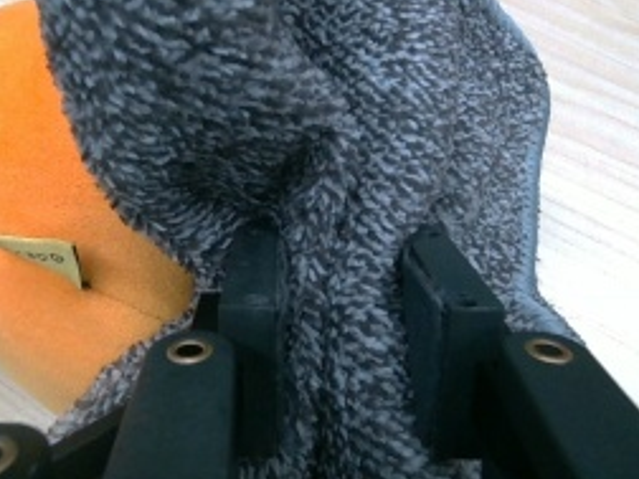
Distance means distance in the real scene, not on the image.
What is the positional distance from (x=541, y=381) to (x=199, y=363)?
40mm

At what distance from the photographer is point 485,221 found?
12.6 centimetres

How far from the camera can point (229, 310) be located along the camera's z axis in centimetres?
7.2

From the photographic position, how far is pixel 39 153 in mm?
116

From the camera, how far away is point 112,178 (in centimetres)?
8.5

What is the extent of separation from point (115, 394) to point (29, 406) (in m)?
0.122

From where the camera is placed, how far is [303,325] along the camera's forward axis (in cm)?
8.6

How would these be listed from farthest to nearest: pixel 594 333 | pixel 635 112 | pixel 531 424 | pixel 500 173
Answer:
pixel 635 112 > pixel 594 333 > pixel 500 173 > pixel 531 424

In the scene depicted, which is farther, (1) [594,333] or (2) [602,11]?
(2) [602,11]

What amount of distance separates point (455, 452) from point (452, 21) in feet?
0.261

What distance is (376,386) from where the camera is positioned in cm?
8.3

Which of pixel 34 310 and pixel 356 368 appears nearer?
pixel 356 368

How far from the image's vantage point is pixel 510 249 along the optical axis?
0.422 feet

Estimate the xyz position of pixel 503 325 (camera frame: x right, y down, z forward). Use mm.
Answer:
(24, 11, 75)

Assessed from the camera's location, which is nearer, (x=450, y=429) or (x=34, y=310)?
(x=450, y=429)

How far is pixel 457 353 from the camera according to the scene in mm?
75

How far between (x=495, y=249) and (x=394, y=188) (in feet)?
0.142

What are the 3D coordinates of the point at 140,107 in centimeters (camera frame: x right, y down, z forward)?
(-2.6, -1.9, 7.8)

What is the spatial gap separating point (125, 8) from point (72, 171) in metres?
0.051

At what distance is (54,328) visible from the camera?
0.113m

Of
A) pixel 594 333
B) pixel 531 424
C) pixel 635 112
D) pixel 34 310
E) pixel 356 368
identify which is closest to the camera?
pixel 531 424

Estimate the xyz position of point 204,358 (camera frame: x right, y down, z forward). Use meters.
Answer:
(-0.014, 0.015, 0.067)

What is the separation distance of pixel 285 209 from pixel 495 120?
0.076m
